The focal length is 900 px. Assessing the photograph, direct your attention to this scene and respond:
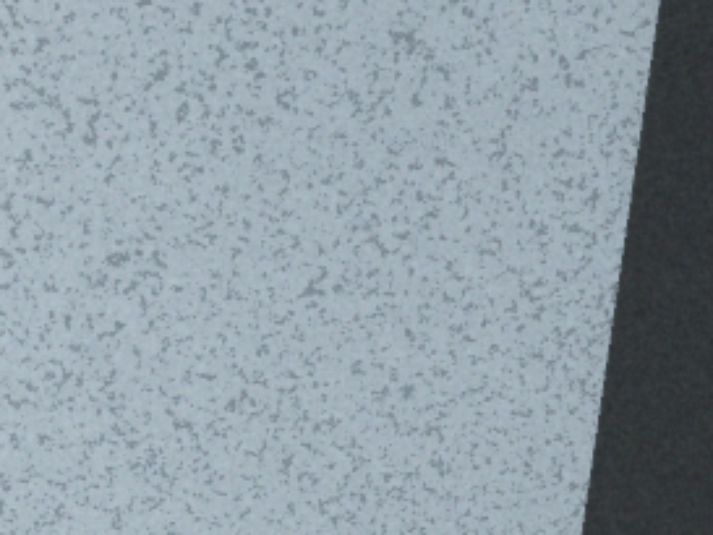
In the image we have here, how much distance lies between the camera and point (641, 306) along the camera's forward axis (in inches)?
6.87

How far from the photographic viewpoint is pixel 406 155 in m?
0.159

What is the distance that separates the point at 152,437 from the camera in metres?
0.174

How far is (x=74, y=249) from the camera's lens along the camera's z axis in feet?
0.519

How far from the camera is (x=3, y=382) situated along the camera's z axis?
0.166m

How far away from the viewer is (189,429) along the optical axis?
174mm

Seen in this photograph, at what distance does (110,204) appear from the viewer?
156 millimetres

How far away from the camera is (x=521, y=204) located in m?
0.165

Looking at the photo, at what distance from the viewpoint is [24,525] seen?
7.02 inches
